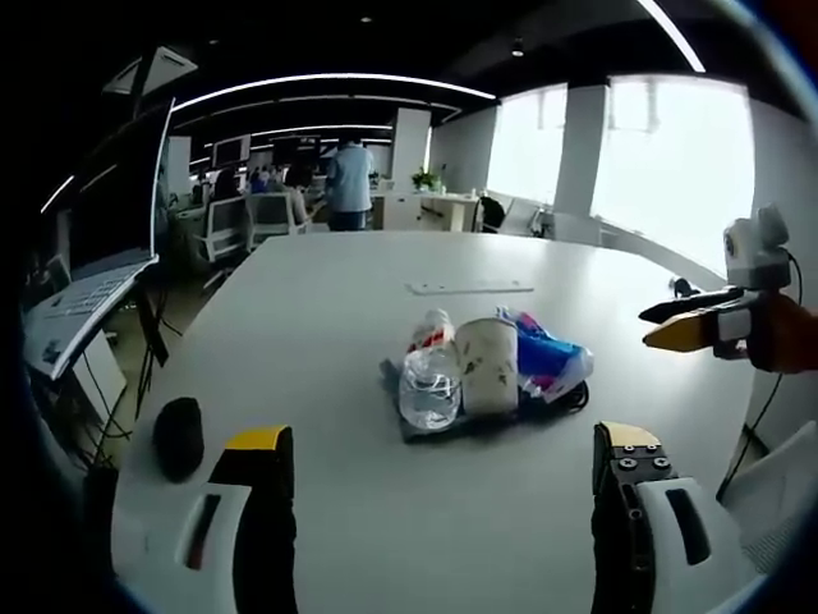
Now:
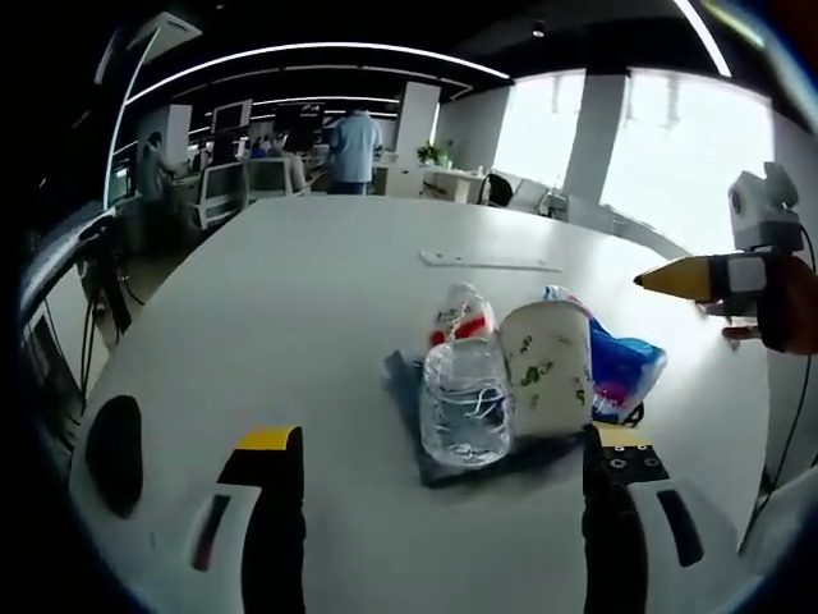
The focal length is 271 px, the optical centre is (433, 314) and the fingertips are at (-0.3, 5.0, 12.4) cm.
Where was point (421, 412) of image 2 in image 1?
[400, 396]
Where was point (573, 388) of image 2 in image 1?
[496, 374]
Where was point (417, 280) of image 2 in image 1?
[405, 307]
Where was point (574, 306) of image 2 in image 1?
[500, 321]
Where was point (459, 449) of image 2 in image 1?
[425, 416]
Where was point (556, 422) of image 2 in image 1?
[490, 400]
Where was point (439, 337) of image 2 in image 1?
[413, 347]
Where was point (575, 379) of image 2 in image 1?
[499, 368]
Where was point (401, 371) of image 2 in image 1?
[391, 372]
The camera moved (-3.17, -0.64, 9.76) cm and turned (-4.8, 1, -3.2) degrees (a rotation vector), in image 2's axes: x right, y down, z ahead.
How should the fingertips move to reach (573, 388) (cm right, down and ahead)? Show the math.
In image 1: (496, 374)
Lens distortion: too large to triangulate
Depth ≈ 14.0 cm
Right of the camera ≈ 8.2 cm
Down from the camera ≈ 4.3 cm
Offset = (right, down, depth) - fingertips = (8.2, 4.3, 14.0) - (-0.3, 5.0, 12.4) = (8.5, -0.7, 1.6) cm
If I closed now, would that point be between the fingertips? no
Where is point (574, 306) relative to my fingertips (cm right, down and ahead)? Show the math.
In image 1: (500, 321)
Lens distortion: too large to triangulate
Depth ≈ 16.1 cm
Right of the camera ≈ 9.3 cm
Down from the camera ≈ -0.6 cm
Offset = (right, down, depth) - fingertips = (9.3, -0.6, 16.1) - (-0.3, 5.0, 12.4) = (9.6, -5.6, 3.7) cm
If I closed now, would that point be between the fingertips? no
